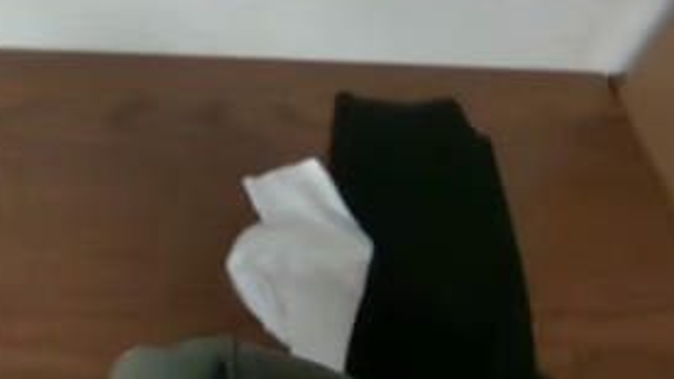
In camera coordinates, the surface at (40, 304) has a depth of 61.1 cm.
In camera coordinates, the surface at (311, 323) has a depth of 63.6 cm.
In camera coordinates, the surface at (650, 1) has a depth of 87.3 cm.
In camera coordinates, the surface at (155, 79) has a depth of 78.6 cm.
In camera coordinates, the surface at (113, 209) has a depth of 68.2 cm.
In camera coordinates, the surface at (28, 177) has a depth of 67.9 cm.
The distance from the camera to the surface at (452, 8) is 83.3 cm.
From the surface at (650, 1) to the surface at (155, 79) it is 52.3 cm.
